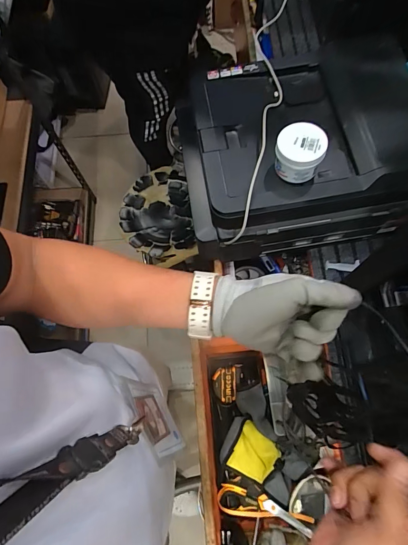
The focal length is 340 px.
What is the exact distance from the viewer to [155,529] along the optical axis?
335mm

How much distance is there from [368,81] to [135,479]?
0.759 m

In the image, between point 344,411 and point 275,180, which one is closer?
point 344,411

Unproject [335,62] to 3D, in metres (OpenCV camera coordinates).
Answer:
(0.264, -0.419, 0.673)

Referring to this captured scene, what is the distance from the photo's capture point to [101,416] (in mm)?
305

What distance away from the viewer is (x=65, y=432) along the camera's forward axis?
0.253m

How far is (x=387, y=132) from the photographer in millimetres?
600

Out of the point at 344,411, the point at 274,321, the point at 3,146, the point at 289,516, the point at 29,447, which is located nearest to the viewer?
the point at 29,447

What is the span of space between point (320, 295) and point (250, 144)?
37.7 cm

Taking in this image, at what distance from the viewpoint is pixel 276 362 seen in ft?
2.437

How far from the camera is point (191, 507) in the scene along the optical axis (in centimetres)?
117.8

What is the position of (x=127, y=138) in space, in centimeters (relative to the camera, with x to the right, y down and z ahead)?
(-40.6, -70.7, 177.7)

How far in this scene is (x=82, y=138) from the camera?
73.38 inches

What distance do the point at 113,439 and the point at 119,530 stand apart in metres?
0.067

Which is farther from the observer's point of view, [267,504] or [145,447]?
[267,504]

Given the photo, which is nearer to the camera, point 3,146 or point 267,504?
point 267,504

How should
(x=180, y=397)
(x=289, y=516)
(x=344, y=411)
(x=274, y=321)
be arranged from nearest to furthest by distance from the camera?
(x=274, y=321) → (x=344, y=411) → (x=289, y=516) → (x=180, y=397)

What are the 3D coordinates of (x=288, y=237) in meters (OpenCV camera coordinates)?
(0.161, -0.067, 0.639)

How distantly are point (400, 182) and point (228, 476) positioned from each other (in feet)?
2.214

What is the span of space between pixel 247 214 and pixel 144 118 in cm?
82.9

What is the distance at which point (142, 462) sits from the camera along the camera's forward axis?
33.6 centimetres

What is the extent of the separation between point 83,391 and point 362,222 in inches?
22.22

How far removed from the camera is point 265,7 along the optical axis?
118.7 centimetres
